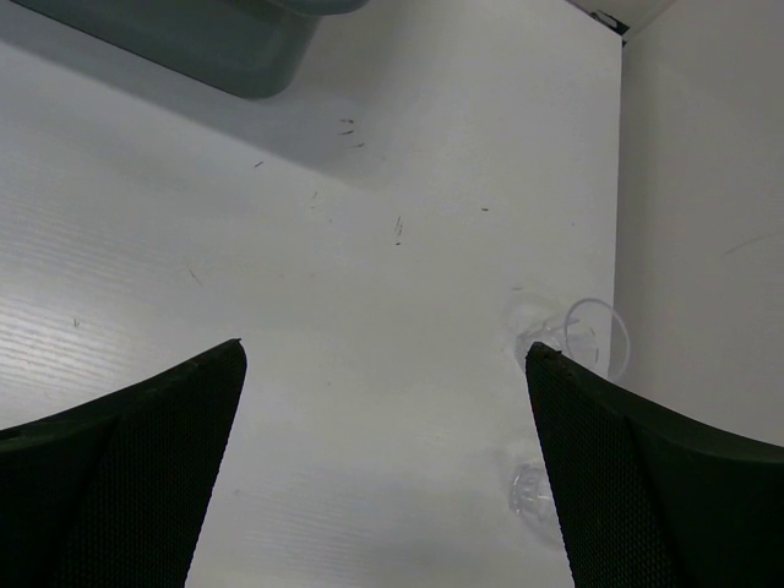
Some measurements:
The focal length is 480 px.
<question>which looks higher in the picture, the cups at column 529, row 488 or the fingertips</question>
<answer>The fingertips are higher in the picture.</answer>
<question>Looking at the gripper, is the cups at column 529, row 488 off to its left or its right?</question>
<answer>I'd say right.</answer>
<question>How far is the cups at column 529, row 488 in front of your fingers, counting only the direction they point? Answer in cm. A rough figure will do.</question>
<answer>4 centimetres.</answer>
